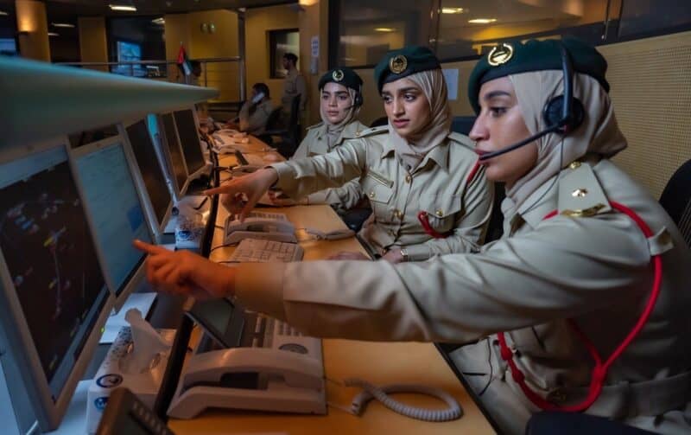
[request] Seen from the camera, which is farther off, the computer monitor at (115, 211) or the telephone handset at (259, 228)?
[reply] The telephone handset.
[request] Can you tell me which is farther away, the red shoulder cord at (587, 343) or the computer keyboard at (266, 252)?
[reply] The computer keyboard.
[request] Let me know the depth of pixel (503, 106). No need to be exact.
[reply] About 1.2 m.
[request] What's the distance from my viewpoint to the black headset at (554, 111)? No need to be exact.
[reply] About 1.2 m.
[request] Estimate depth: the coiled phone cord at (402, 406). No need to be exact.
[reply] About 1.1 m.
[request] Which is the more faraway one, pixel (681, 122) or pixel (592, 29)?
[reply] Pixel (592, 29).
[request] Guess how far pixel (615, 185) is from the lens. No need to be exact.
[reply] About 1.1 m.
